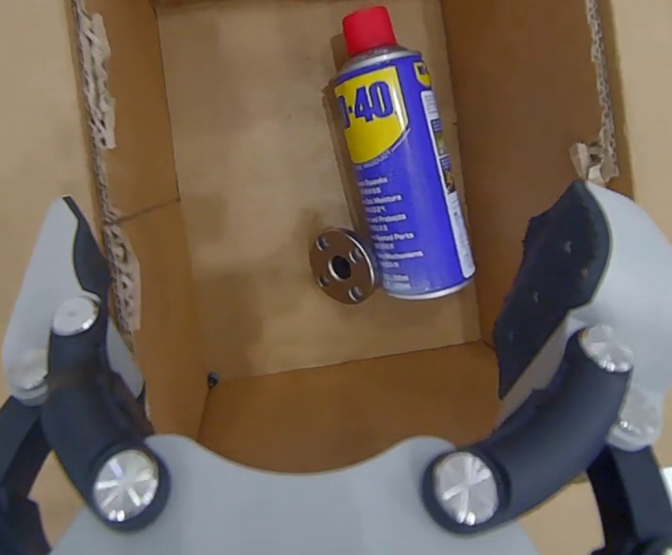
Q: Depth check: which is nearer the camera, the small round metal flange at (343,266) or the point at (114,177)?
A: point at (114,177)
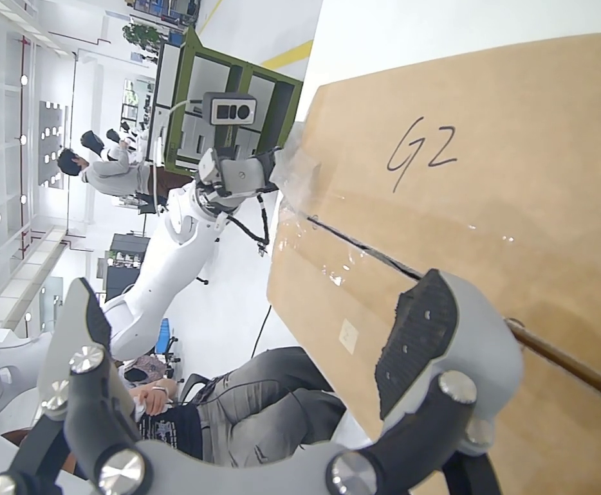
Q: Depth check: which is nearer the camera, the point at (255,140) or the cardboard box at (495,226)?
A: cardboard box at (495,226)
